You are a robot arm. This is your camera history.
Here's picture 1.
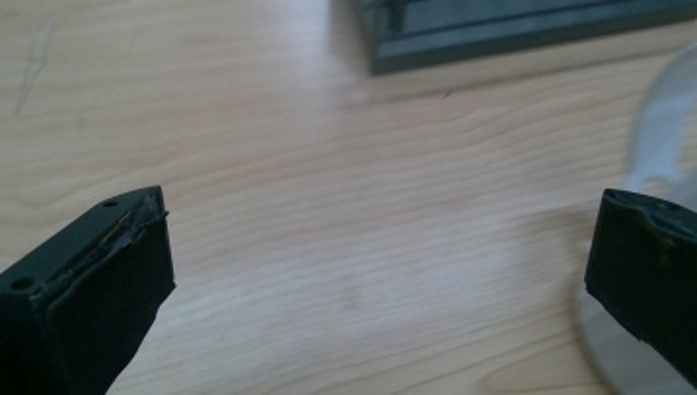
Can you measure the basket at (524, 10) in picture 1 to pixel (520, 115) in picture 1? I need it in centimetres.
Looks like 7.5cm.
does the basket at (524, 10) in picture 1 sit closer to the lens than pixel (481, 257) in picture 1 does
No.
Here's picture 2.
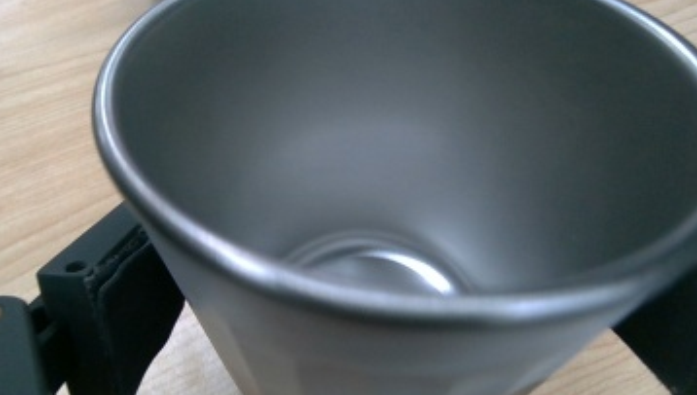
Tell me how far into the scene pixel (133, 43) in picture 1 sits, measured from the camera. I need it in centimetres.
Pixel (133, 43) in picture 1 sits about 25.2cm away.
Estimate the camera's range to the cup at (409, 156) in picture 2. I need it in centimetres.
11.1cm.
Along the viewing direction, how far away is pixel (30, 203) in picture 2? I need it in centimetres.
The camera is 17.6cm from pixel (30, 203) in picture 2.
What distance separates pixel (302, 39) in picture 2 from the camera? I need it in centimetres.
The depth is 9.2cm.
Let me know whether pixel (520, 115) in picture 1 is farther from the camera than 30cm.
No.
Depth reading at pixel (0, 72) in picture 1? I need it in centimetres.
The depth is 23.7cm.
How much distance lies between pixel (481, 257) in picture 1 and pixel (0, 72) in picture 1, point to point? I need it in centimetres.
It comes to 28.3cm.
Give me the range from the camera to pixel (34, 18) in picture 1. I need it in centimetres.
Roughly 26.3cm.
